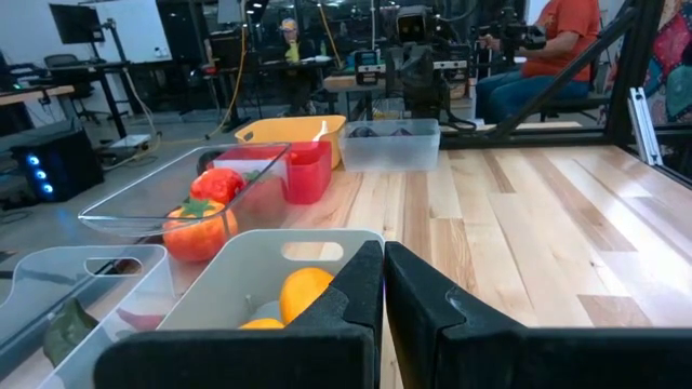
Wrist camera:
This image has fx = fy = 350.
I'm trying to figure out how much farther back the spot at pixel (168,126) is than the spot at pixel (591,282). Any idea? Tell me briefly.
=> 4.263 m, approximately.
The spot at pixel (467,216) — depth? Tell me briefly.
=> Looks like 0.475 m.
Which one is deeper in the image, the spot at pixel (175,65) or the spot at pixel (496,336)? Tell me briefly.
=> Probably the spot at pixel (175,65).
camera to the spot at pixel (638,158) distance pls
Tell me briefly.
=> Around 0.607 m.
